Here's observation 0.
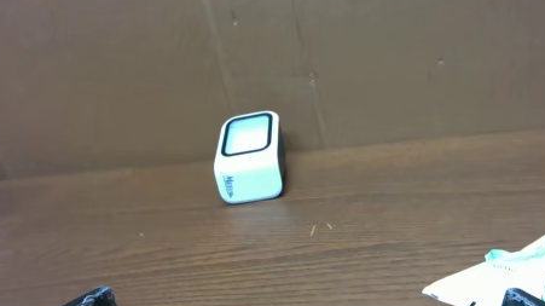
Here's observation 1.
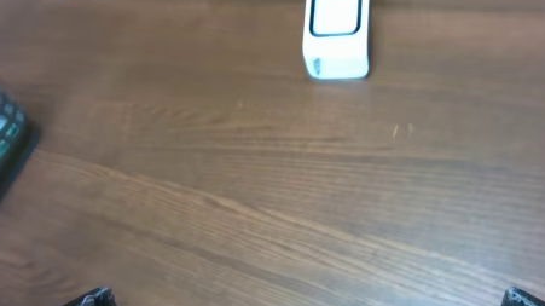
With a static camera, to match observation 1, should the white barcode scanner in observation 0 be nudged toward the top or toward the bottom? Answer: toward the top
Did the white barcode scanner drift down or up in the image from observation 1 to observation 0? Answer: down
